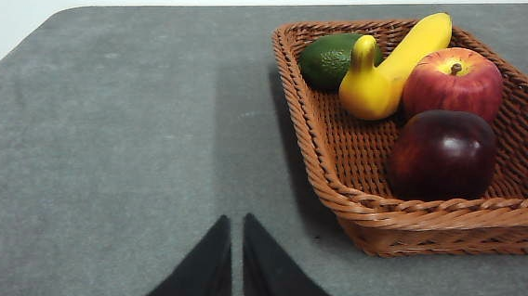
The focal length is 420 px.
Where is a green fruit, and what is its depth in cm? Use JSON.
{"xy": [332, 58], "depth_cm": 39.8}
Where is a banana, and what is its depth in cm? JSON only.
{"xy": [388, 70], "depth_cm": 35.8}
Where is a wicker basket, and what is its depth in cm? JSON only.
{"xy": [415, 223], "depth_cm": 21.1}
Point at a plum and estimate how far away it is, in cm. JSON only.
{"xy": [442, 154], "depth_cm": 25.6}
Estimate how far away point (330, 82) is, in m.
0.41
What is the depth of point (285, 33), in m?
0.43
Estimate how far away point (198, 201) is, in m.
0.31
